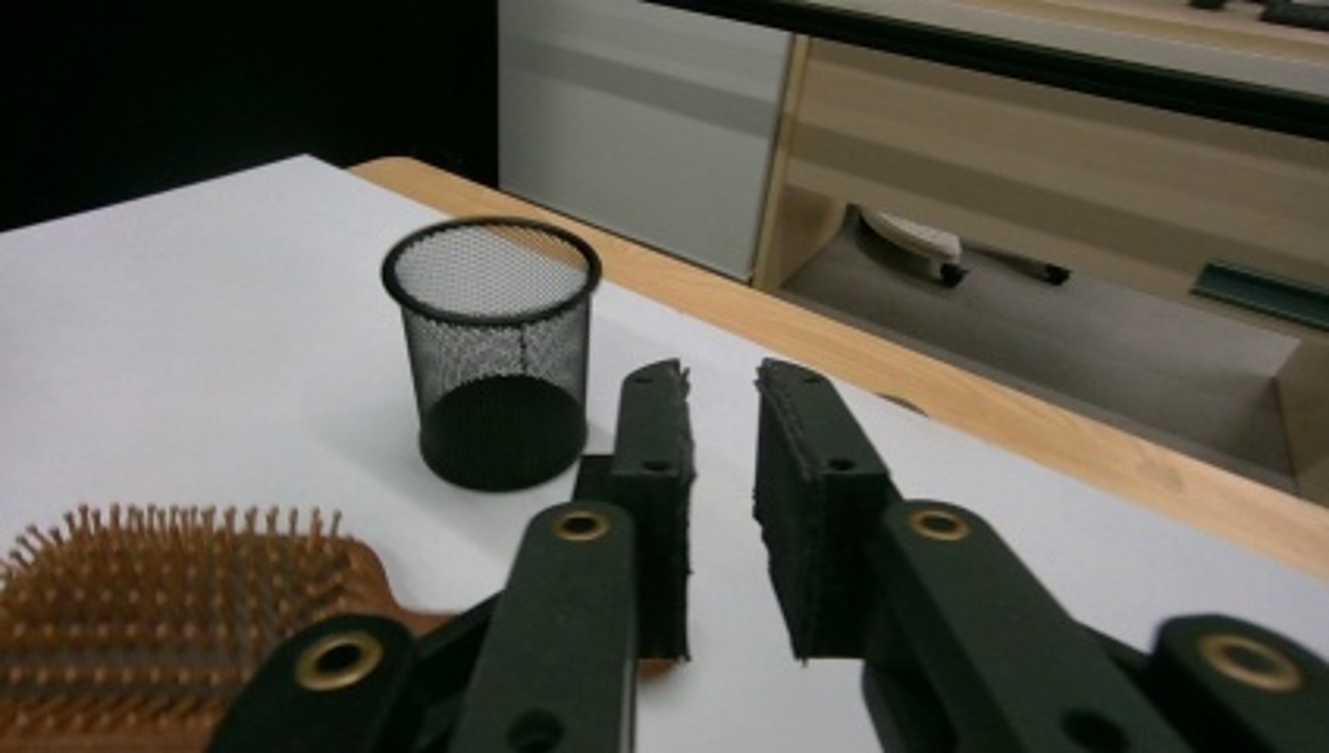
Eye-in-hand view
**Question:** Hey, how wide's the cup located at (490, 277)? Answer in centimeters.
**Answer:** 7.4 centimeters

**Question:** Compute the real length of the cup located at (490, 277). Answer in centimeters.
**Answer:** 12.7 centimeters

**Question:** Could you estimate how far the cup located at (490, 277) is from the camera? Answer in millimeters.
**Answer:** 324 millimeters

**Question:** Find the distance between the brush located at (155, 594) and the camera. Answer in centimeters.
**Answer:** 22.7 centimeters

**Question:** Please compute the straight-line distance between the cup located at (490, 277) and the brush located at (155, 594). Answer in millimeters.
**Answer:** 178 millimeters

